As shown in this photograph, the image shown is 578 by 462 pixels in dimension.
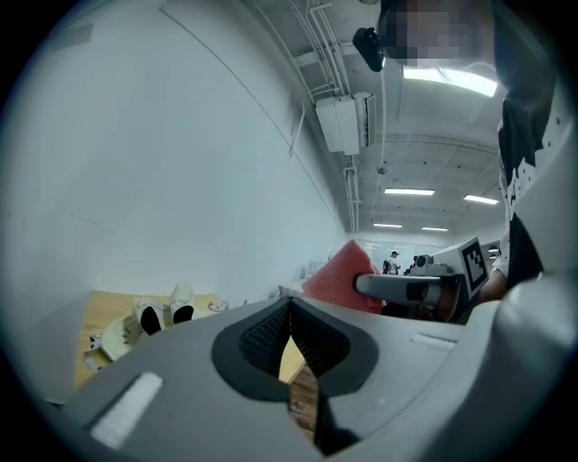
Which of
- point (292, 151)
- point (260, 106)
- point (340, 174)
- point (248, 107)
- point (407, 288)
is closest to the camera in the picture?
point (407, 288)

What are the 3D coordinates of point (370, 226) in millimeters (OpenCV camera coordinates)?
(3469, -117, 5394)

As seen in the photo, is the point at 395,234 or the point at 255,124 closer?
the point at 255,124

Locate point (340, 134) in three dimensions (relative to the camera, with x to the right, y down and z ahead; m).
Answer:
(0.721, -1.382, 1.683)

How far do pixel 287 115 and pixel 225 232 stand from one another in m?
1.380

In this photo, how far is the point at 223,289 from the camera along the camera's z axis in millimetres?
727

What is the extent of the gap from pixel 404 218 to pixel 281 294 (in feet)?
20.748

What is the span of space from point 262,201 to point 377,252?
18.564ft

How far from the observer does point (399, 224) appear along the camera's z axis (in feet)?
16.009

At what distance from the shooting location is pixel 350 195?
3.094 meters

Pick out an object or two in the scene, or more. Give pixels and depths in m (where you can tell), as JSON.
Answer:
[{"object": "pink cloth", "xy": [341, 276], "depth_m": 0.163}, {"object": "umbrella", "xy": [135, 324]}]

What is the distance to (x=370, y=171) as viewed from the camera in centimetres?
326.6

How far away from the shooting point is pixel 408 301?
10.9 centimetres

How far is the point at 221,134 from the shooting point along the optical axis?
2.116 feet

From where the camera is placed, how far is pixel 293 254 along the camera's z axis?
1492 millimetres

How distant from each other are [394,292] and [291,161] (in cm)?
146.0

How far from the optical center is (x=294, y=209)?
4.781 feet

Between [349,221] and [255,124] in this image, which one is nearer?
[255,124]
